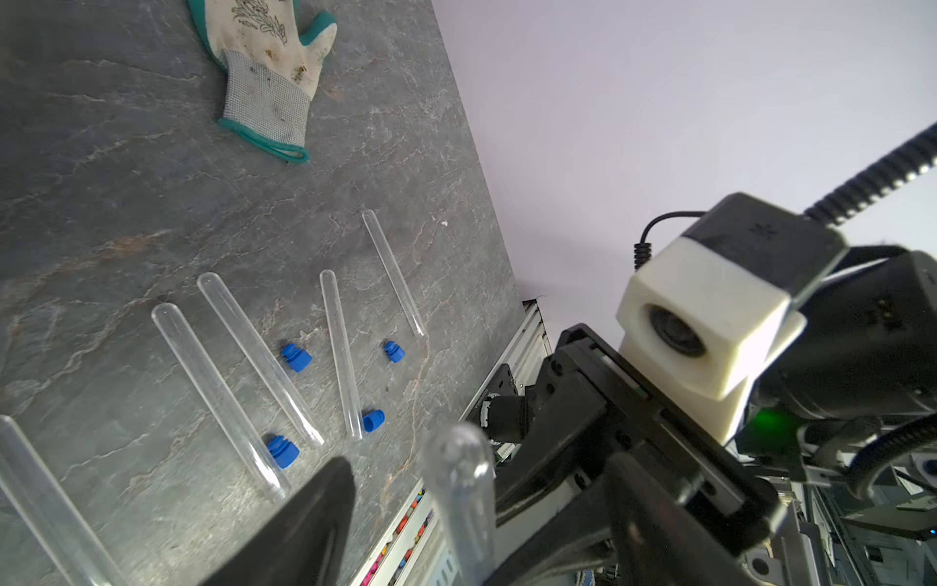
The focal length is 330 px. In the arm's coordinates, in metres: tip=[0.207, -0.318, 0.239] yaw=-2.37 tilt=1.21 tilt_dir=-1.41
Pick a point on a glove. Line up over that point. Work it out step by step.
Glove: pixel (268, 57)
Going straight down, the gripper lands at: (180, 455)
Offset right in the image: about -0.029 m, ignoring height (the point only appears right of the landing spot because of the viewpoint)
Offset up in the image: about 0.290 m
Image right, in the arm's axes = (cos(yaw), sin(yaw)) = (cos(-2.37), sin(-2.37)) = (-0.717, -0.697)
Image up, in the arm's axes = (-sin(yaw), cos(yaw)) = (0.697, -0.717)
Move = offset right * image right + offset up * image up = -0.029 * (-0.717, -0.697) + 0.290 * (0.697, -0.717) = (0.223, -0.188) m
New position = tip + move = (0.207, -0.318) + (0.223, -0.188) = (0.430, -0.506) m
Length of the move = sqrt(0.223^2 + (-0.188)^2) = 0.292 m
Already lined up (within 0.02 m)? 0.292 >= 0.02, so no
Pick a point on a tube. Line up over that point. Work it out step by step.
Tube: pixel (222, 302)
Going straight down, the gripper lands at: (180, 455)
Offset right in the image: about -0.004 m
Offset up in the image: about 0.093 m
Image right, in the arm's axes = (cos(yaw), sin(yaw)) = (cos(-2.37), sin(-2.37)) = (-0.717, -0.697)
Image up, in the arm's axes = (-sin(yaw), cos(yaw)) = (0.697, -0.717)
Move = offset right * image right + offset up * image up = -0.004 * (-0.717, -0.697) + 0.093 * (0.697, -0.717) = (0.068, -0.064) m
New position = tip + move = (0.207, -0.318) + (0.068, -0.064) = (0.275, -0.382) m
Length of the move = sqrt(0.068^2 + (-0.064)^2) = 0.093 m
Already lined up (within 0.02 m)? 0.093 >= 0.02, so no
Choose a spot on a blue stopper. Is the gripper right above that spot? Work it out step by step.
Blue stopper: pixel (297, 357)
Going straight down, the gripper lands at: (180, 455)
Offset right in the image: about 0.053 m
Offset up in the image: about 0.066 m
Image right, in the arm's axes = (cos(yaw), sin(yaw)) = (cos(-2.37), sin(-2.37)) = (-0.717, -0.697)
Image up, in the arm's axes = (-sin(yaw), cos(yaw)) = (0.697, -0.717)
Move = offset right * image right + offset up * image up = 0.053 * (-0.717, -0.697) + 0.066 * (0.697, -0.717) = (0.008, -0.084) m
New position = tip + move = (0.207, -0.318) + (0.008, -0.084) = (0.215, -0.402) m
Length of the move = sqrt(0.008^2 + (-0.084)^2) = 0.084 m
Lined up (within 0.02 m)? 0.084 >= 0.02, so no
